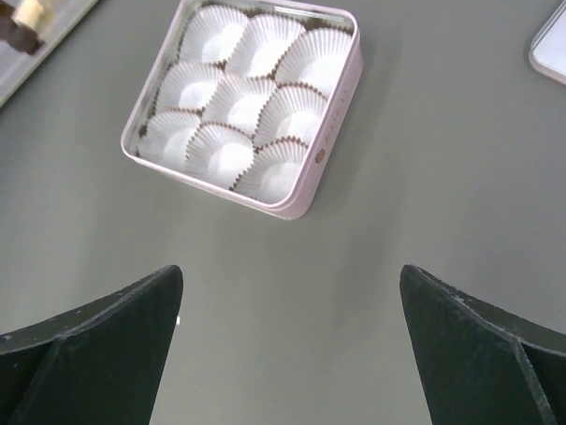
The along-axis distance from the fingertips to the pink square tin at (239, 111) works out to 0.24 m.
